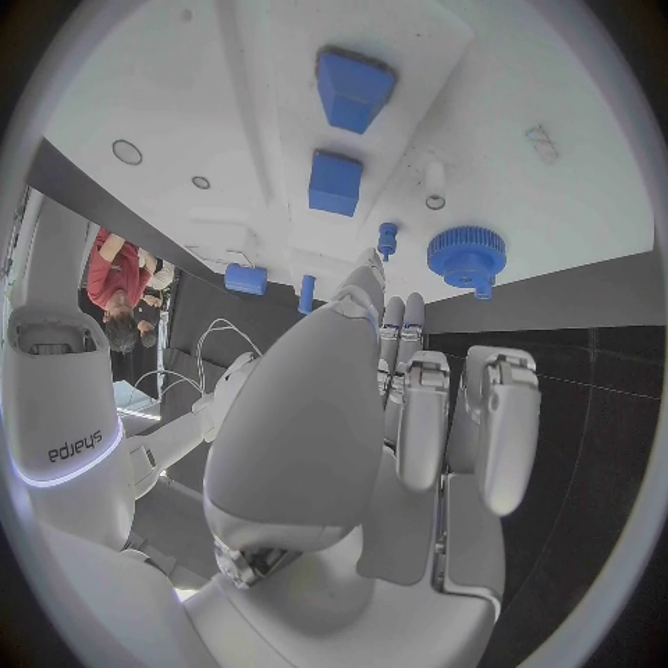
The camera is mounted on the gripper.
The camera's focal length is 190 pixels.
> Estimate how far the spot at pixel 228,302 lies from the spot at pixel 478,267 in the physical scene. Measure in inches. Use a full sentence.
The vector from the spot at pixel 478,267 to the spot at pixel 228,302 has a length of 52.8in.
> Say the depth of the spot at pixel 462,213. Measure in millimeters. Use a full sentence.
Seen from the camera, the spot at pixel 462,213 lies at a depth of 89mm.
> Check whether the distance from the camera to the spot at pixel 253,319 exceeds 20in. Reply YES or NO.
YES
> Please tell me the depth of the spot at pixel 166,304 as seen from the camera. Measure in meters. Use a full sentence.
The camera sees the spot at pixel 166,304 at a depth of 1.181m.
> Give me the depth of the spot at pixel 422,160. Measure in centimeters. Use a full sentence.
The estimated depth of the spot at pixel 422,160 from the camera is 6.8cm.
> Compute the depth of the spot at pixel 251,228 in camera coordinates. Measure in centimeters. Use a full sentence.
From the viewpoint of this photo, the spot at pixel 251,228 is 15.7cm away.
